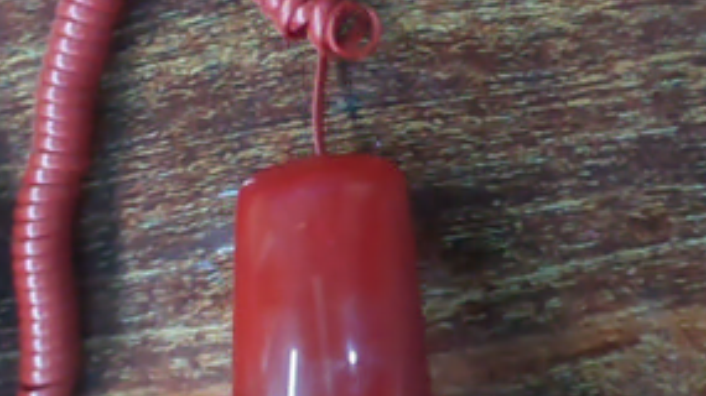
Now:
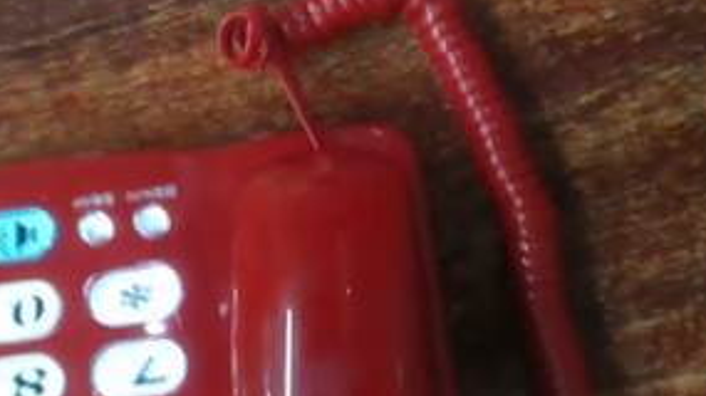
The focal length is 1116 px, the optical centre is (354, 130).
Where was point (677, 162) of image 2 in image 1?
[190, 112]
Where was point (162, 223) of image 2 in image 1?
out of view
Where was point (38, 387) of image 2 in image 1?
out of view
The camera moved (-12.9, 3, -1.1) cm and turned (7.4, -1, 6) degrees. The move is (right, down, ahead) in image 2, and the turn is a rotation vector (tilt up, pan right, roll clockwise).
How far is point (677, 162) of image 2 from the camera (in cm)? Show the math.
Same point in image 1: (190, 112)
Lens distortion: small
With the camera's turn undone = (190, 112) rotated by (-7.4, 1, -6) degrees = (215, 273)
Parallax in x = 215 - 677 = -462 px
Pixels from centre = 215 - 354 = -139 px
Depth = (focal length · move right - pixels from centre · move ahead) / parallax = (1116 · (-12.9) - (-139) · (-1.1)) / (-462) = (-14396.4 - 152.9) / (-462) = -14549.3 / (-462) = 31.5 cm
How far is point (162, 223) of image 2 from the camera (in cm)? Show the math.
Same point in image 1: out of view, so can't triangulate
Depth ≈ 28.7 cm
